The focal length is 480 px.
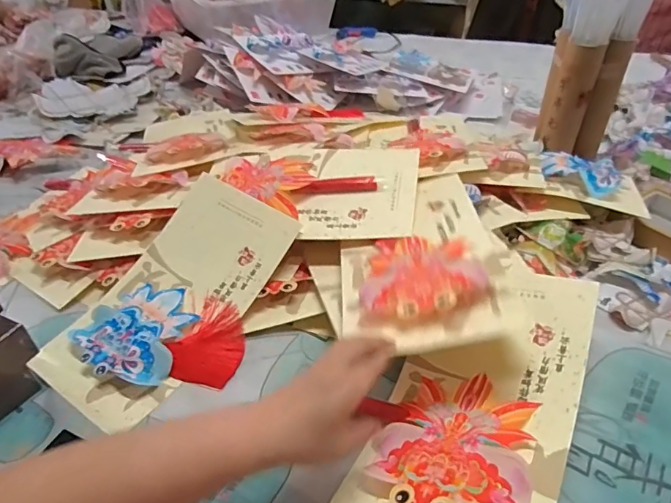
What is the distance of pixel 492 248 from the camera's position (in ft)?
1.73

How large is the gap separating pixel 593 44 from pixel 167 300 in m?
0.71

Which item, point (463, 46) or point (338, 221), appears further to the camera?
point (463, 46)

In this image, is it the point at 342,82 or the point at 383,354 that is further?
the point at 342,82

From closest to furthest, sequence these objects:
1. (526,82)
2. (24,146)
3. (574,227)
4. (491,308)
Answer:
(491,308) < (574,227) < (24,146) < (526,82)

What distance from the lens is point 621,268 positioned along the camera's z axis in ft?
2.13

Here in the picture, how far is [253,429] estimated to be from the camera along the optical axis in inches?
13.29

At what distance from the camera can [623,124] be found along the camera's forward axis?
1007 mm

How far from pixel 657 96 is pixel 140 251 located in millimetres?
1132

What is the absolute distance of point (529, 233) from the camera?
67.7 centimetres

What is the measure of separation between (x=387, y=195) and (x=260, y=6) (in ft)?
3.60

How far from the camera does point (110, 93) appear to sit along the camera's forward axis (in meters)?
1.18

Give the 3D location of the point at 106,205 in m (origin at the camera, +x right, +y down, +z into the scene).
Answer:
(-0.339, -0.069, 0.715)

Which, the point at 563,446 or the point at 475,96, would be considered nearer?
the point at 563,446

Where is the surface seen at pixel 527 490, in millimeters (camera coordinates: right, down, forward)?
(149, 186, 374)

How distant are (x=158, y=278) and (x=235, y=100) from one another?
1.945ft

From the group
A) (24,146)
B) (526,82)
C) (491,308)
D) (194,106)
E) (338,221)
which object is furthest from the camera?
(526,82)

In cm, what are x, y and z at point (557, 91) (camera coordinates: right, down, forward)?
(35.8, -25.9, 77.7)

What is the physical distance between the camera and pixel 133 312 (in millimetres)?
578

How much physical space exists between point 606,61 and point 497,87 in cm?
47.5

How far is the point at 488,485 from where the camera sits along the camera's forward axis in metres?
0.38

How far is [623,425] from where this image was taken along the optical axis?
48.1 cm

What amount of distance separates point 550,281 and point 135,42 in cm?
132.0
